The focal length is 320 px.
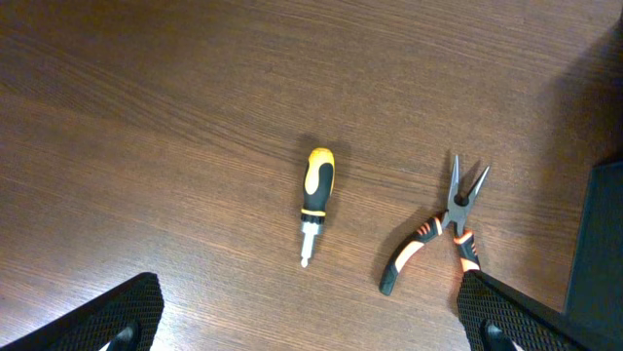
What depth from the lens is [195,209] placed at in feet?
1.129

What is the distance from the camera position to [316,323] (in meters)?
0.322

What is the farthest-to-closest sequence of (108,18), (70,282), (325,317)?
(108,18) → (70,282) → (325,317)

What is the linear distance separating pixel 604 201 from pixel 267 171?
330mm

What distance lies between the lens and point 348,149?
340mm

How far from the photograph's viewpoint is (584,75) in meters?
0.332

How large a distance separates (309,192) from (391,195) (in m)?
0.089

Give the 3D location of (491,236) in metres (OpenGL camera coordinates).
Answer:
(0.182, -0.061, -0.320)

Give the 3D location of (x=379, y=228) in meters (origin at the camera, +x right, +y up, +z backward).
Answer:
(0.069, -0.054, -0.328)

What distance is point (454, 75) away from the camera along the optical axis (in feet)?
1.120

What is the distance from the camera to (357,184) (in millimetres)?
335

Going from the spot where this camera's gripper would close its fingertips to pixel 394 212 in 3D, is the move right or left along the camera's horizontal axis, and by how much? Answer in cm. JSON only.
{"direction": "right", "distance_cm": 8.7}

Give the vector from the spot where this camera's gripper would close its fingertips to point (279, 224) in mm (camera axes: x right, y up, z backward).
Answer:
(-33, -18, -241)

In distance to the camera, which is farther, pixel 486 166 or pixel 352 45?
pixel 352 45

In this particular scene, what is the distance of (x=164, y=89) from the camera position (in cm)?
36.3

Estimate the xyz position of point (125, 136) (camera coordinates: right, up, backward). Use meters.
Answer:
(-0.214, 0.046, -0.360)

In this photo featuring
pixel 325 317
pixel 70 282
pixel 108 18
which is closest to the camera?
pixel 325 317

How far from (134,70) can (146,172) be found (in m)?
0.122

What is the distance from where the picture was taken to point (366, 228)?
329mm

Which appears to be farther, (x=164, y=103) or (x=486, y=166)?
(x=164, y=103)

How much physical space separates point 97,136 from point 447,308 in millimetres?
425

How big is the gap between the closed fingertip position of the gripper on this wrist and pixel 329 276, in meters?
0.242

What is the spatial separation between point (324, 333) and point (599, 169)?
32.1 centimetres

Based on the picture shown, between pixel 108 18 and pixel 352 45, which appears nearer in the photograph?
pixel 352 45

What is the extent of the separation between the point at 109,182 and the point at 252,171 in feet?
0.542

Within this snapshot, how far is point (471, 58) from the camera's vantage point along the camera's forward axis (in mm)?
342

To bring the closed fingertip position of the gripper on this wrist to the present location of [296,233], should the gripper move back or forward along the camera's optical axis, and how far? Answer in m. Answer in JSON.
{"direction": "forward", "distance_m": 0.239}
